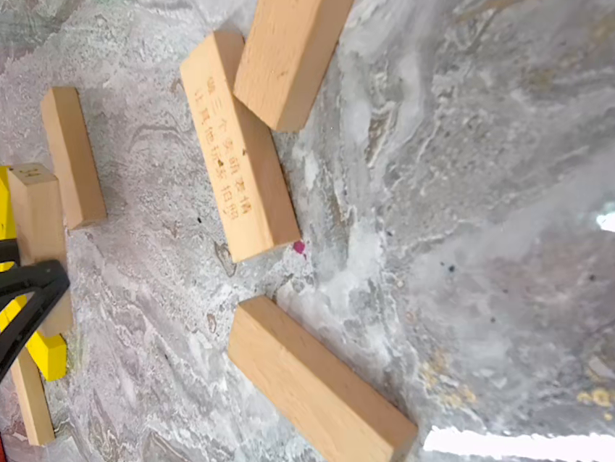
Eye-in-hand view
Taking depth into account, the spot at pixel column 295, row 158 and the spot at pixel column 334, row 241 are 31 millimeters apart.
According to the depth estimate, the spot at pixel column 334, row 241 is 167 millimeters from the camera.
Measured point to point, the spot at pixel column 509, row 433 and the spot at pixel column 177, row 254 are 158 millimeters apart.
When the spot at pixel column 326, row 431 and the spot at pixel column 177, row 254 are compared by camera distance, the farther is the spot at pixel column 177, row 254.
